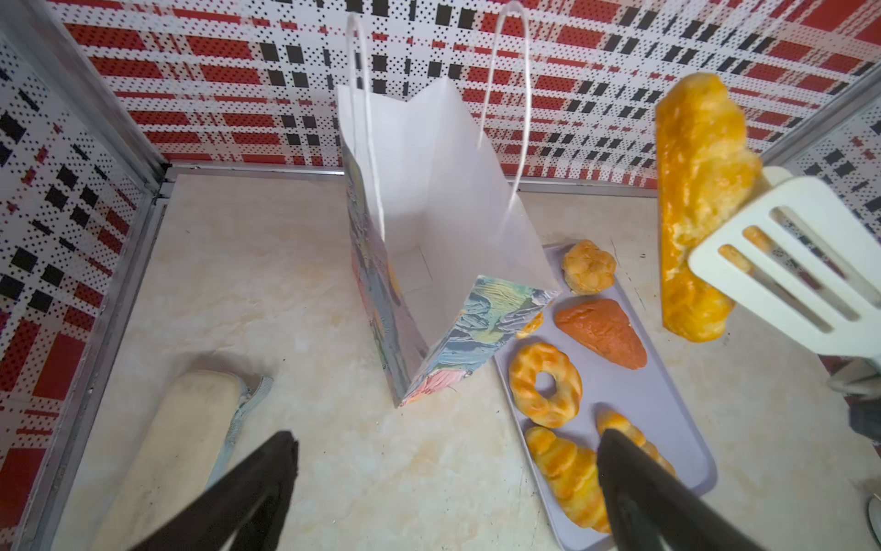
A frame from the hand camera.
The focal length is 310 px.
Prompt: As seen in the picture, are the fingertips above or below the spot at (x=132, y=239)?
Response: Below

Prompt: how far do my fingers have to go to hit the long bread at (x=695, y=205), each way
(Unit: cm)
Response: 12.1 cm to the right; 4.8 cm up; 8.3 cm forward

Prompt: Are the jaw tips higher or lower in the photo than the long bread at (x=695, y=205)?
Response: Lower

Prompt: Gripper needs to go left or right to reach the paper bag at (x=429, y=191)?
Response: Left

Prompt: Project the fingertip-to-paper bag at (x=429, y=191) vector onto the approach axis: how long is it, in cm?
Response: 30.9 cm

